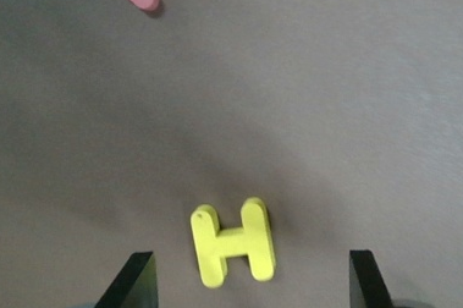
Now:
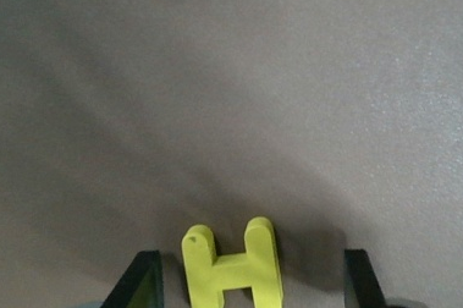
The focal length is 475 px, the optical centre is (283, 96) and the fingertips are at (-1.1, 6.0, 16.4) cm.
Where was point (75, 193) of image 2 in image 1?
[103, 180]
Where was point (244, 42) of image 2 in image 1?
[238, 54]
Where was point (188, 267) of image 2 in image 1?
[196, 237]
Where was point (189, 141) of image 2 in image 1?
[195, 135]
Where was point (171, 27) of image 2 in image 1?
[178, 45]
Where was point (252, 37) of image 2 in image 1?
[243, 50]
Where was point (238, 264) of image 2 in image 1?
[237, 236]
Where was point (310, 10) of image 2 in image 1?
[290, 27]
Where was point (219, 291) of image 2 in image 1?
[222, 258]
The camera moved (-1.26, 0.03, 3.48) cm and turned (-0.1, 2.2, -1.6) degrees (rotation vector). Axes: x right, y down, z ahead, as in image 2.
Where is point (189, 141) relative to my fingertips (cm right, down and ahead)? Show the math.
In image 1: (195, 135)
Lens distortion: small
With the camera's turn undone = (195, 135) rotated by (0.1, -2.2, 1.6) degrees = (175, 132)
Shift in x = 175 − 189 = -14 px
Pixels from centre = 175 − 283 = -108 px
Depth = (focal length × move right − pixels from centre × move ahead) ÷ shift = (475 × (-1.26) − (-108) × 3.48) ÷ (-14) = (-598.5 − (-375.84)) ÷ (-14) = -222.66 ÷ (-14) = 15.9 cm
Right of the camera = (x − centre x) × depth ÷ focal length = (189 − 283) × 15.9 ÷ 475 = -3.1 cm
Down from the camera = (y − centre y) × depth ÷ focal length = (141 − 96) × 15.9 ÷ 475 = 1.5 cm
From the fingertips = (right, down, depth) − fingertips = (-3.1, 1.5, 15.9) − (-1.1, 6.0, 16.4) = (-2.0, -4.5, -0.5) cm
If I closed now, would that point be between the fingertips? no
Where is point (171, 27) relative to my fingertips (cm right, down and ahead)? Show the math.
In image 1: (178, 45)
Lens distortion: small
With the camera's turn undone = (178, 45) rotated by (0.1, -2.2, 1.6) degrees = (160, 40)
Shift in y = 40 − 27 = 13 px
Pixels from centre = 40 − 96 = -56 px
Depth = (focal length × move down − pixels from centre × move ahead) ÷ shift = (475 × 0.03 − (-56) × 3.48) ÷ 13 = (14.25 − (-194.88)) ÷ 13 = 209.13 ÷ 13 = 16.1 cm
Right of the camera = (x − centre x) × depth ÷ focal length = (171 − 283) × 16.1 ÷ 475 = -3.8 cm
Down from the camera = (y − centre y) × depth ÷ focal length = (27 − 96) × 16.1 ÷ 475 = -2.3 cm
From the fingertips = (right, down, depth) − fingertips = (-3.8, -2.3, 16.1) − (-1.1, 6.0, 16.4) = (-2.7, -8.3, -0.3) cm
If I closed now, would that point be between the fingertips? no
